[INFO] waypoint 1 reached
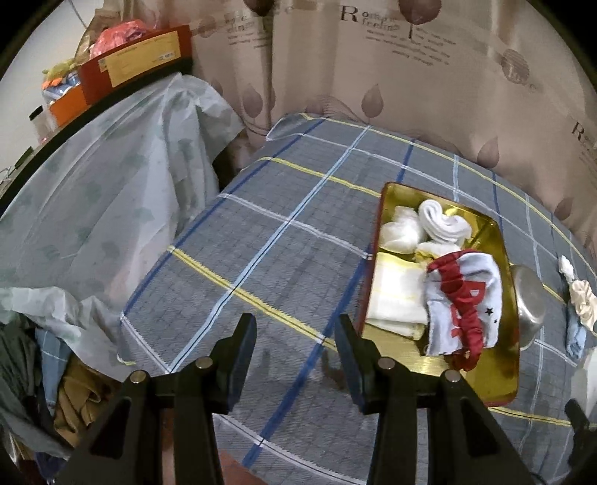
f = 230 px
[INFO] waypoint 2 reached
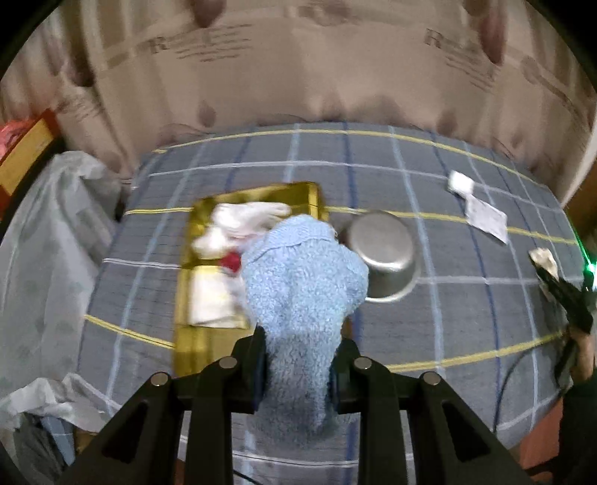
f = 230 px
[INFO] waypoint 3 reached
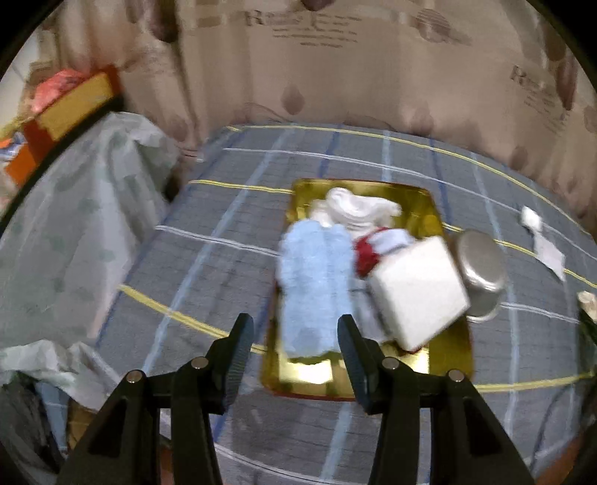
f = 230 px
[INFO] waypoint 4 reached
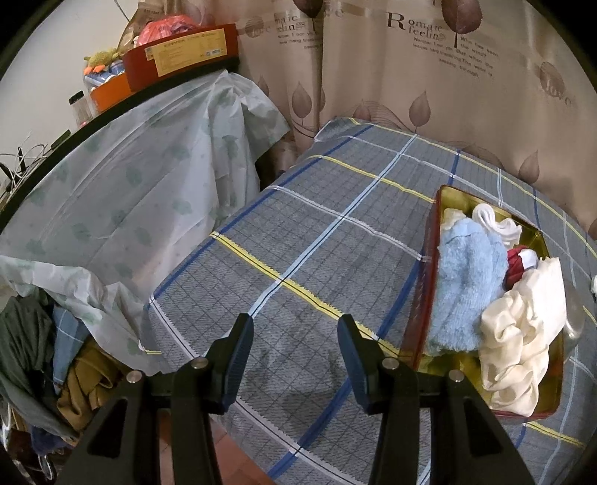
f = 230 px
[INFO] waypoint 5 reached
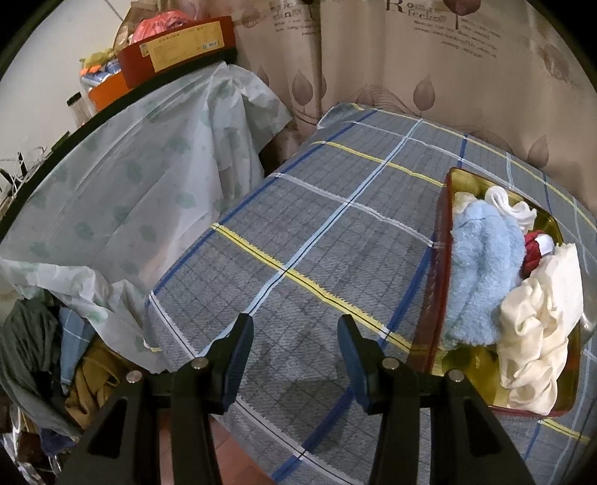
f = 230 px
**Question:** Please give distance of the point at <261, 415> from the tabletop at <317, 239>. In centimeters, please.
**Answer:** Approx. 16.4 cm

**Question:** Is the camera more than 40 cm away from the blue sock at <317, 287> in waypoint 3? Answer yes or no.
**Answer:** No

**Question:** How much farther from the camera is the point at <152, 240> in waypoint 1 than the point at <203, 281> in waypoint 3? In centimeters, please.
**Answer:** 33.6 cm

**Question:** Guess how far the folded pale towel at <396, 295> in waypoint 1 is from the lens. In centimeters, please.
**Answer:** Approx. 19.9 cm

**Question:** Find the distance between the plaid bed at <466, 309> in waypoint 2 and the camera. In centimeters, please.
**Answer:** Approx. 23.5 cm

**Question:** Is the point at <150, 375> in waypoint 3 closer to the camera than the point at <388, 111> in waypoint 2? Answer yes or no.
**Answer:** Yes

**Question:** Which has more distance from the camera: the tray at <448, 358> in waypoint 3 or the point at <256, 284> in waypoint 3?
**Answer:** The point at <256, 284> in waypoint 3

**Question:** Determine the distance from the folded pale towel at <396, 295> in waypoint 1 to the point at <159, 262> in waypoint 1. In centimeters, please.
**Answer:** Approx. 27.4 cm

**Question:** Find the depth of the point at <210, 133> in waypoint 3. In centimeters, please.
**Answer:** Approx. 46.6 cm

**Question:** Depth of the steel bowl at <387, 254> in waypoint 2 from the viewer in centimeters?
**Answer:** Approx. 24.3 cm

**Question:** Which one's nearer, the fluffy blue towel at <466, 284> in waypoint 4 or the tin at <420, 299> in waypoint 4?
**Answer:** The fluffy blue towel

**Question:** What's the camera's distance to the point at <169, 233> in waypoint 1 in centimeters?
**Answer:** Approx. 60.9 cm

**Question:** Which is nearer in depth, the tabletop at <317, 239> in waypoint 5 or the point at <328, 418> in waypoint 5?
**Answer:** The point at <328, 418> in waypoint 5

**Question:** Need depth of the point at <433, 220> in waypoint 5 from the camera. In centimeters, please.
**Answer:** Approx. 22.1 cm

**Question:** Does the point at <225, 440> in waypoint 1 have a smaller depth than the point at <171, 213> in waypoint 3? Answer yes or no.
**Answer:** Yes

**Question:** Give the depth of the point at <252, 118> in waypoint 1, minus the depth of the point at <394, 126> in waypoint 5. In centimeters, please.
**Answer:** 11.6 cm

